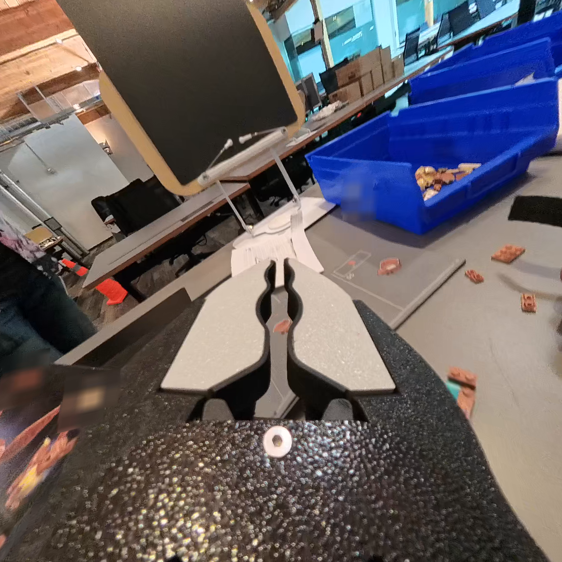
Does the spot at (504, 95) appear deeper in the image than the spot at (226, 289)?
(A) No
(B) Yes
Answer:
B
Does the spot at (12, 449) appear deeper in the image than the spot at (309, 126)?
(A) No
(B) Yes
Answer:
A
Does the spot at (361, 152) appear deeper in the image than the spot at (526, 188)?
(A) No
(B) Yes
Answer:
B
